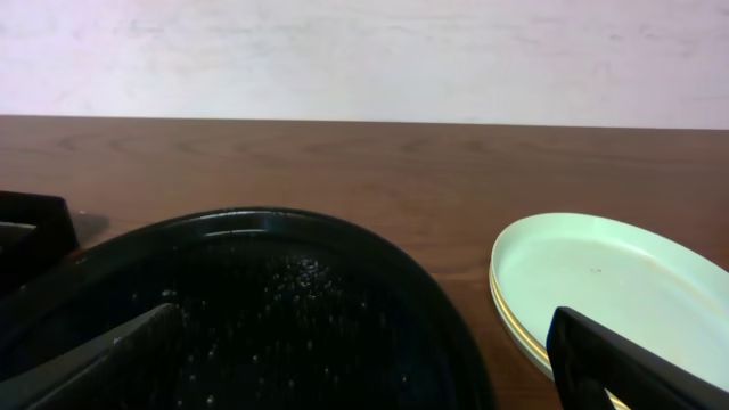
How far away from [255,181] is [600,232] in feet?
1.205

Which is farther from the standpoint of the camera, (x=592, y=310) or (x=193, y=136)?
(x=193, y=136)

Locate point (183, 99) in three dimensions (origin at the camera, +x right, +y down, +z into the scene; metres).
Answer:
(-0.293, -0.172, 0.608)

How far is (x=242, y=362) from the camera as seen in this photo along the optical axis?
24.8cm

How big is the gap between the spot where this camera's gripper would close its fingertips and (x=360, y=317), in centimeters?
18.8

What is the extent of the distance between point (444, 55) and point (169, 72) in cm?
43.0

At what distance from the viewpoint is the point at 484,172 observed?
46.0 centimetres

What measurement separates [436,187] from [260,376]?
0.280 metres

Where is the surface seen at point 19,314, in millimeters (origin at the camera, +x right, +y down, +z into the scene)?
(-256, 84, 275)

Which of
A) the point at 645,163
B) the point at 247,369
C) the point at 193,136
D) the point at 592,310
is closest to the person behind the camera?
the point at 247,369

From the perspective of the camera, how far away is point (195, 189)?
0.436m

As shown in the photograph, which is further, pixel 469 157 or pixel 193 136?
pixel 193 136

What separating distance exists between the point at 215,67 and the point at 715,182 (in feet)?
2.250

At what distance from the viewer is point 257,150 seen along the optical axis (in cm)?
51.6

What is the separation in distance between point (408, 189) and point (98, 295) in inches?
12.29

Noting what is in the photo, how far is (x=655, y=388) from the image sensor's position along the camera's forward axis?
0.203 feet

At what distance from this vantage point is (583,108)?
22.24 inches

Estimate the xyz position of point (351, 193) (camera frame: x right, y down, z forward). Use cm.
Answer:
(-1.1, -1.2, 42.4)

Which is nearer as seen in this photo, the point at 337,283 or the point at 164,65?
the point at 337,283

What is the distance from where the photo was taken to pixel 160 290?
0.301 m

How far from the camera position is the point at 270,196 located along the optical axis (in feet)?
1.384

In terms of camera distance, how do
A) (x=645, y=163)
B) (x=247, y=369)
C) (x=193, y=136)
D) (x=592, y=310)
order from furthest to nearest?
(x=193, y=136), (x=645, y=163), (x=592, y=310), (x=247, y=369)

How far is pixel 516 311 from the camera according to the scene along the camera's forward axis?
276 mm

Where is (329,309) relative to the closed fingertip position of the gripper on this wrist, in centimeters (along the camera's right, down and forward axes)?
(-2.4, 4.6, 18.9)

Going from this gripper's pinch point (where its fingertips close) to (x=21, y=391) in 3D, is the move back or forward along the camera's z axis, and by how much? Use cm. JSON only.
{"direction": "back", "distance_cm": 3.8}

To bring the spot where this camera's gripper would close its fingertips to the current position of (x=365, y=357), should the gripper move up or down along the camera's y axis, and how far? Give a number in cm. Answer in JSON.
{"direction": "down", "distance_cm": 6.9}

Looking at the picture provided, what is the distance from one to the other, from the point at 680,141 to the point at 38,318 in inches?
30.26
